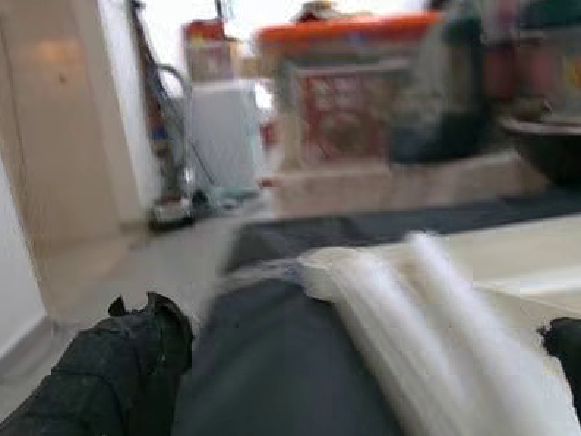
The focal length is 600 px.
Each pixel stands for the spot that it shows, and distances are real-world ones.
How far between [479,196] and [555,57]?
0.909ft

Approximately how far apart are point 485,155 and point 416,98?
0.16m

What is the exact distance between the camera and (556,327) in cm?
10.2

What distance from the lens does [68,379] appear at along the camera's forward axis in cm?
7.4

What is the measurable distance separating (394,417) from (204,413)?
0.397 ft

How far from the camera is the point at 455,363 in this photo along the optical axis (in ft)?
1.07

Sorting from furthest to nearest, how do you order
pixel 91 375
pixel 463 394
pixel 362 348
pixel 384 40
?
pixel 384 40 → pixel 362 348 → pixel 463 394 → pixel 91 375

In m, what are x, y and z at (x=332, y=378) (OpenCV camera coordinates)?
(0.029, 0.109, 0.402)

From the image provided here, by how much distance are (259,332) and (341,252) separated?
4.26 inches

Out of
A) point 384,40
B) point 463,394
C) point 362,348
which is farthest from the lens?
point 384,40

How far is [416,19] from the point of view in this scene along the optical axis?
40.36 inches

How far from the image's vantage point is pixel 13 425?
0.219ft

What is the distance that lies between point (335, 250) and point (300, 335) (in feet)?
0.34

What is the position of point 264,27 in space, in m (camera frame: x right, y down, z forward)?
(-0.043, -0.325, 1.058)

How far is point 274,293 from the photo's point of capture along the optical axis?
0.56 meters

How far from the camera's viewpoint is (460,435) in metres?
0.28

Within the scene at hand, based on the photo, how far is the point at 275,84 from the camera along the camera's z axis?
1072mm

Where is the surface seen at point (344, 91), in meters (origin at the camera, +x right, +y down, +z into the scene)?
(0.095, -0.219, 1.060)

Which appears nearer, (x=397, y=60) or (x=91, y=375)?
(x=91, y=375)

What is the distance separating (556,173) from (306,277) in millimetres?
479

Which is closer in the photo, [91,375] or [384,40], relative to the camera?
[91,375]

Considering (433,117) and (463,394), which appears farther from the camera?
(433,117)

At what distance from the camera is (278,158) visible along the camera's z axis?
1122mm
